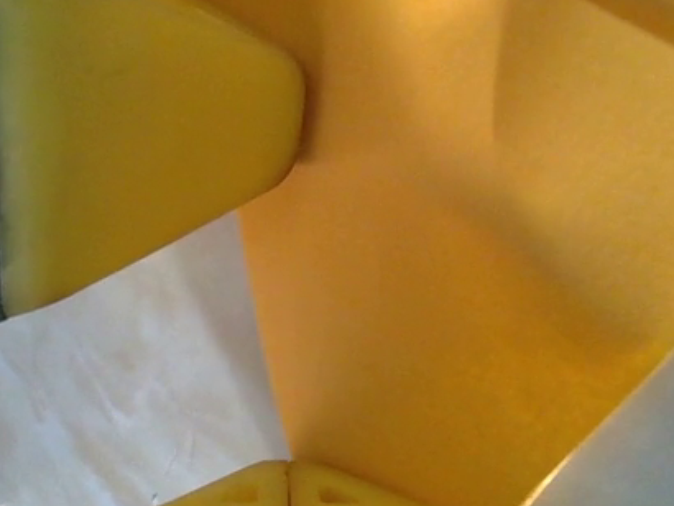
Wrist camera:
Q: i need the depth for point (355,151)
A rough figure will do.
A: ~8 cm
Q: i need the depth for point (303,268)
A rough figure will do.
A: ~9 cm
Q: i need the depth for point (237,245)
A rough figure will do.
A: ~10 cm
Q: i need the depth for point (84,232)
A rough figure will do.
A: ~6 cm
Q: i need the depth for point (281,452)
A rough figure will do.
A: ~10 cm
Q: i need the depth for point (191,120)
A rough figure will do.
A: ~7 cm
